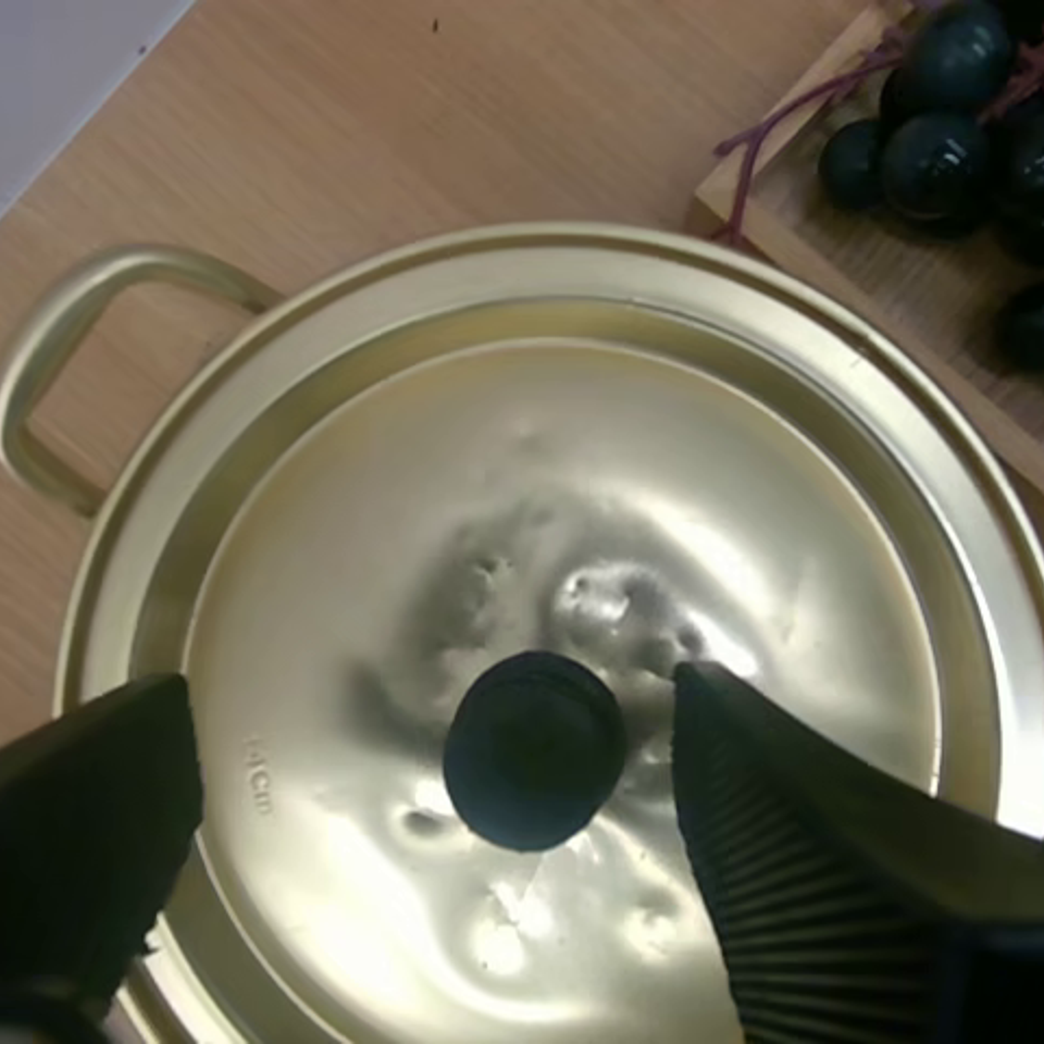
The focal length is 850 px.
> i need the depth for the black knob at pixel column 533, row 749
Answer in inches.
4.5 inches
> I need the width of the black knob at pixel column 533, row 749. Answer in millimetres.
25 millimetres
